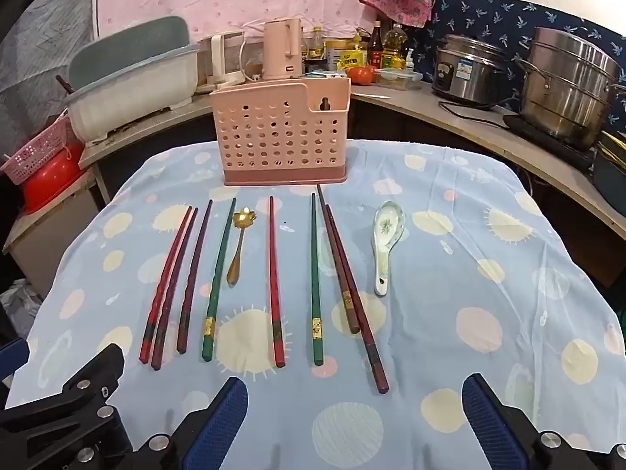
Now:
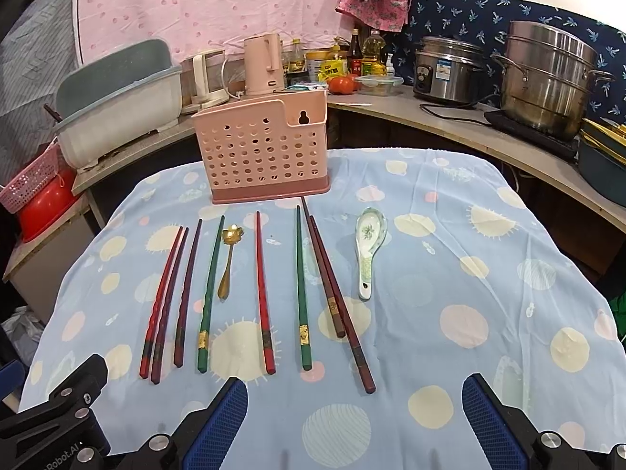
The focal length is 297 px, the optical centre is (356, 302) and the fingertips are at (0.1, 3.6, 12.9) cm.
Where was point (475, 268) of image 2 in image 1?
[492, 272]
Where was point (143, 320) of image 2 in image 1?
[146, 301]
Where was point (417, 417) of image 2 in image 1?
[429, 420]
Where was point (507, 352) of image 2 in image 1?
[520, 359]
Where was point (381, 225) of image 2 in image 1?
[400, 220]
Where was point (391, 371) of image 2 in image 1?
[405, 371]
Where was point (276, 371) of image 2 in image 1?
[286, 364]
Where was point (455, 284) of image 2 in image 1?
[472, 286]
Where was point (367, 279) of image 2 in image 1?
[383, 274]
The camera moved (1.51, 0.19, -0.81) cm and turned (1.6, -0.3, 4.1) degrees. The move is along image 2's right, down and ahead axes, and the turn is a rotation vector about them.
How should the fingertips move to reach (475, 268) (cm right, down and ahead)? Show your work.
Same point in image 1: (492, 272)
Lens distortion: too large to triangulate
Estimated depth ≈ 30.0 cm
Right of the camera ≈ 12.8 cm
Down from the camera ≈ -3.6 cm
Offset = (right, down, depth) - fingertips = (12.8, -3.6, 30.0) - (0.1, 3.6, 12.9) = (12.7, -7.2, 17.1) cm
If I closed now, would that point be between the fingertips? no
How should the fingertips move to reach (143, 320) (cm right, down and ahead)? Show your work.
Same point in image 1: (146, 301)
Lens distortion: too large to triangulate
Estimated depth ≈ 25.4 cm
Right of the camera ≈ -22.6 cm
Down from the camera ≈ 1.9 cm
Offset = (right, down, depth) - fingertips = (-22.6, 1.9, 25.4) - (0.1, 3.6, 12.9) = (-22.7, -1.7, 12.5) cm
If I closed now, would that point be between the fingertips? no
